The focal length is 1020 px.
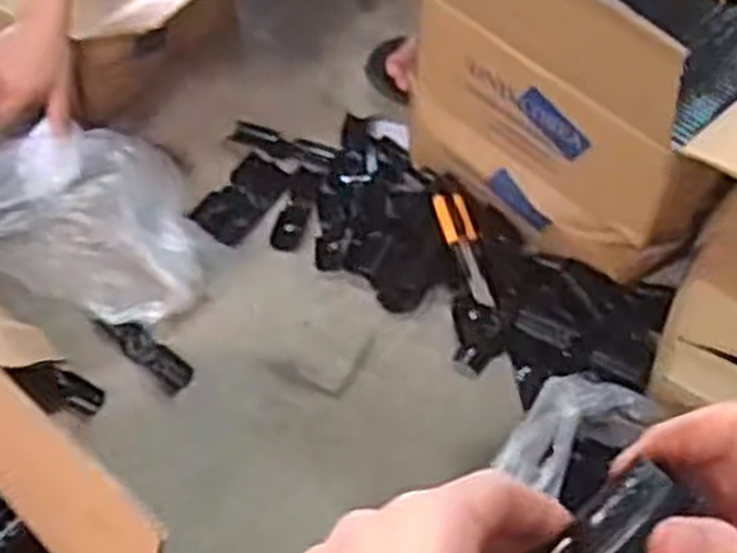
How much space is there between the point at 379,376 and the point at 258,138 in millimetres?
373

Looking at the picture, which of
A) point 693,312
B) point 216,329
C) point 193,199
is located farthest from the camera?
point 193,199

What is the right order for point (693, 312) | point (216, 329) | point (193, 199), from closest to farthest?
point (693, 312) → point (216, 329) → point (193, 199)

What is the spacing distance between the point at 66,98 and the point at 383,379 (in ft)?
1.61

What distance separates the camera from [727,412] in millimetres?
368

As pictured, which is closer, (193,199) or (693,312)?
(693,312)

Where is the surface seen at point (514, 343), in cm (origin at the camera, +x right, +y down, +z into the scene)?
(14.5, 6.6, 101.3)

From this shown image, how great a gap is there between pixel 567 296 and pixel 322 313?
25.2cm

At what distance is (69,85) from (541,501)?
94.5 cm

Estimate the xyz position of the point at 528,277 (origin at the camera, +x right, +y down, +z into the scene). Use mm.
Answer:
(164, 1, 1049)

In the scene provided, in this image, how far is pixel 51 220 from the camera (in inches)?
43.07

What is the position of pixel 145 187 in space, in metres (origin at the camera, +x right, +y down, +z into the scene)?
(-0.244, -0.098, 1.107)

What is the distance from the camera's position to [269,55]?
1377 millimetres

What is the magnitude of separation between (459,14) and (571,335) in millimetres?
330

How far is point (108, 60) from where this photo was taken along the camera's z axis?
1.19m

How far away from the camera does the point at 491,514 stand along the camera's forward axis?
339 mm

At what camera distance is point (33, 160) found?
1131mm

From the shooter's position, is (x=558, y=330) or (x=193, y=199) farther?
(x=193, y=199)

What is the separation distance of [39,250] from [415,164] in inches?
17.00

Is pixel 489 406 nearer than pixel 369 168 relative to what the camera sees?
Yes

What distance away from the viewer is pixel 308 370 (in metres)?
1.02

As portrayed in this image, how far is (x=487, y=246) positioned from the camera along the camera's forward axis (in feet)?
3.47

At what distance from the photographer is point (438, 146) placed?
3.648 ft
